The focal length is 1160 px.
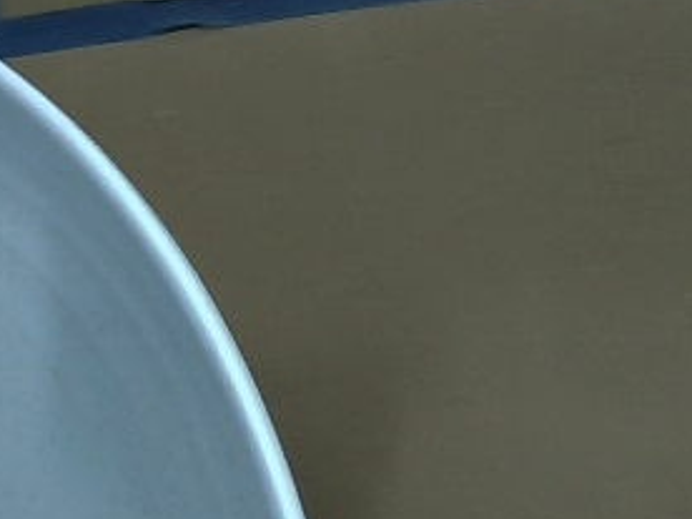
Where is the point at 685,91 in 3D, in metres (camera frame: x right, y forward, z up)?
(0.066, 0.231, 0.033)

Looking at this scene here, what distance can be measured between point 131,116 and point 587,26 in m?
0.098

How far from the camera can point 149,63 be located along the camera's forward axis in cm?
25.1

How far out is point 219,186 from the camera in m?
0.248

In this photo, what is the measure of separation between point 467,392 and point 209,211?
0.214 feet

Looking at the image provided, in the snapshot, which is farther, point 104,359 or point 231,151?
point 231,151

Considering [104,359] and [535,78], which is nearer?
[104,359]

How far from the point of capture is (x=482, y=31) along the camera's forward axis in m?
0.237

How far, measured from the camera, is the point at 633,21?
0.759 ft

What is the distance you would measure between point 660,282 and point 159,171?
105 millimetres

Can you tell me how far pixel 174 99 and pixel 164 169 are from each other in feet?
0.051

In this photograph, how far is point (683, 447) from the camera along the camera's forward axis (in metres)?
0.235

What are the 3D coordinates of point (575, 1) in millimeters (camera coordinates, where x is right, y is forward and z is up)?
(46, 233, 52)

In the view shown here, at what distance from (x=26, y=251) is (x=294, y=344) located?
0.078 m

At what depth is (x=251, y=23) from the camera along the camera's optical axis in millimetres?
246

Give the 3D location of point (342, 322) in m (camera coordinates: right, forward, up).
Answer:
(-0.001, 0.245, -0.013)

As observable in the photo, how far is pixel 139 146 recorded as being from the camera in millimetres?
251

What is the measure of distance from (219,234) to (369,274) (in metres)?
0.033

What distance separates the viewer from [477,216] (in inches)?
9.44

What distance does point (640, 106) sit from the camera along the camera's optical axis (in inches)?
9.15
